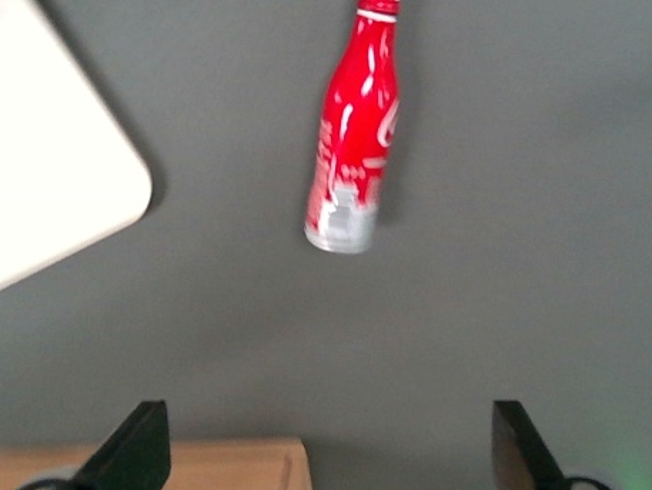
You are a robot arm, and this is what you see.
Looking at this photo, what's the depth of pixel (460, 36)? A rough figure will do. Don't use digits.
three hundred eighty-one millimetres
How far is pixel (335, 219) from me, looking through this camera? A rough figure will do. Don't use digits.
four hundred seven millimetres
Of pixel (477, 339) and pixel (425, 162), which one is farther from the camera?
pixel (477, 339)
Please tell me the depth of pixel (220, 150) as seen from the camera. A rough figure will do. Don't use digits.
four hundred twenty-five millimetres
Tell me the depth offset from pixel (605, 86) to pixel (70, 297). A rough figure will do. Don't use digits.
ninety-eight millimetres
